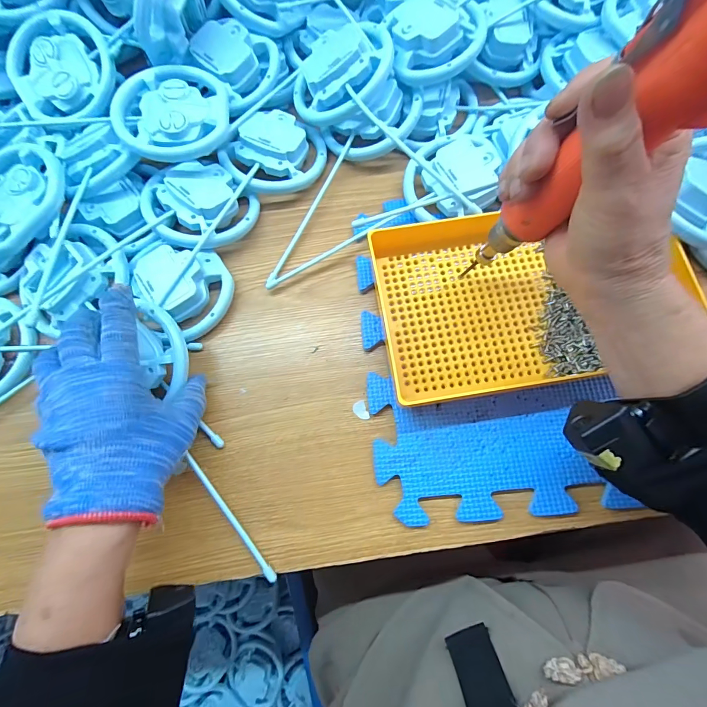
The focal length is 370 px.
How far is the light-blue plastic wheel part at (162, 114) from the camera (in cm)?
34.7
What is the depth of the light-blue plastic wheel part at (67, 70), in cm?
37.7
